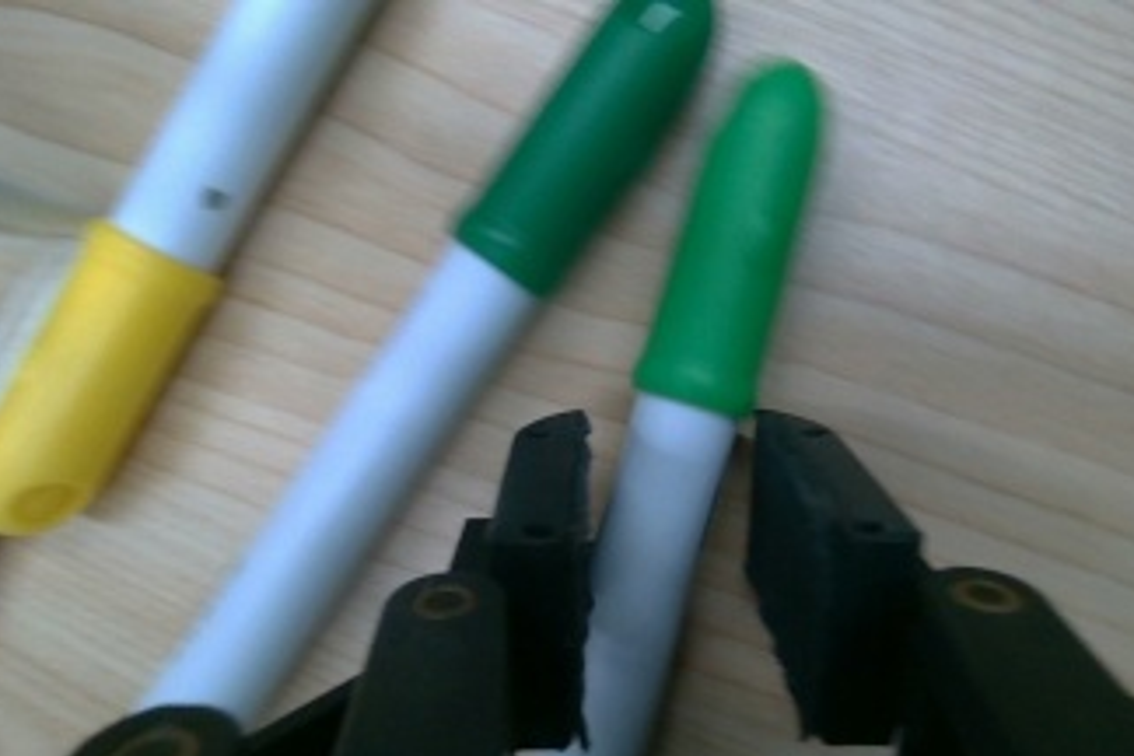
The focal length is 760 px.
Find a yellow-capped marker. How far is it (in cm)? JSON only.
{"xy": [75, 397], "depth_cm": 10.6}
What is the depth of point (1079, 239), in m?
0.109
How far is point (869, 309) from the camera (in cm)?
11.1
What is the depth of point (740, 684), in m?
0.113
